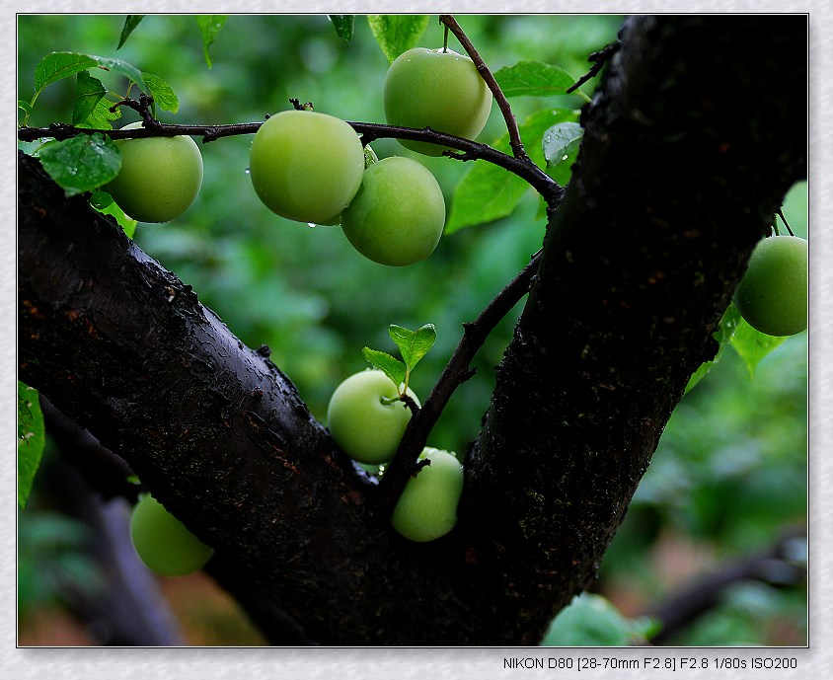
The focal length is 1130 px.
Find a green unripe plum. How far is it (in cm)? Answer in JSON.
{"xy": [306, 165], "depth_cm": 39.0}
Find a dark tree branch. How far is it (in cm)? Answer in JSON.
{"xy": [361, 128], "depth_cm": 41.6}
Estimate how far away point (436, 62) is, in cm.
43.0
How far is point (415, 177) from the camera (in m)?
0.418
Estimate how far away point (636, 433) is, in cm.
42.7
